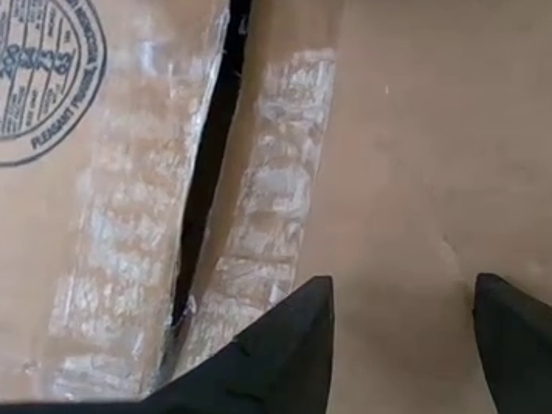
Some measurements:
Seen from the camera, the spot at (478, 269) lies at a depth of 0.106 metres.
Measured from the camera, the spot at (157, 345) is 0.127 metres away.
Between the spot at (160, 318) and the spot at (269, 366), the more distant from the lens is the spot at (160, 318).
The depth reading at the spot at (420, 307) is 0.109 metres.
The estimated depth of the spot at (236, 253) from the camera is 0.123 metres.
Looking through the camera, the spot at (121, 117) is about 0.132 metres away.
